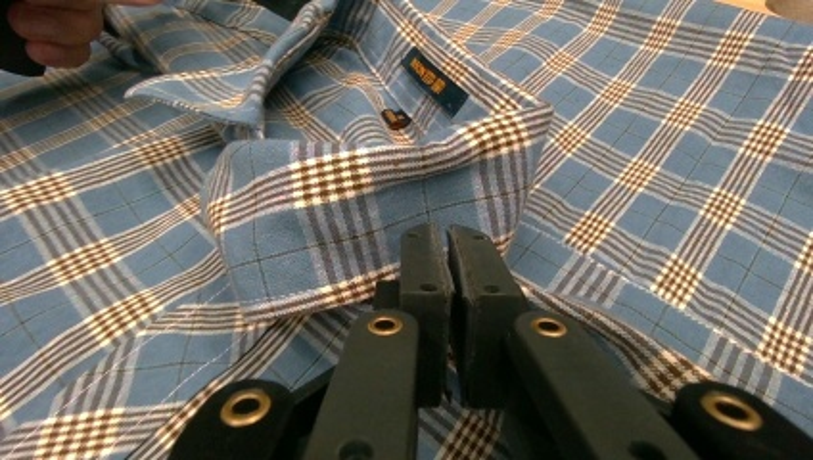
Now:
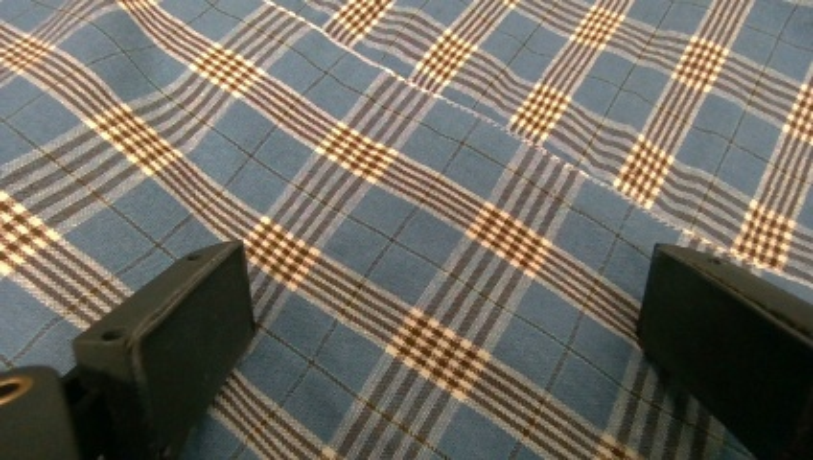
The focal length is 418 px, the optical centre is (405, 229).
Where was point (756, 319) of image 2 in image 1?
on the gripper
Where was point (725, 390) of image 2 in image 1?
on the gripper
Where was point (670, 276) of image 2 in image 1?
on the gripper
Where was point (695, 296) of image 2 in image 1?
on the gripper
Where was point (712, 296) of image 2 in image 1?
on the gripper
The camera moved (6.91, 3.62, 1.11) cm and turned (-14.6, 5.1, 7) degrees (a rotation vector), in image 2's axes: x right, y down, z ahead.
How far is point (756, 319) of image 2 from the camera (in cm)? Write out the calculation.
In image 1: it moves with the camera, so can't triangulate
Estimated depth: about 6.5 cm
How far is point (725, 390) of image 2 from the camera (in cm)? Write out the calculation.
In image 1: it moves with the camera, so can't triangulate
Estimated depth: about 7.1 cm
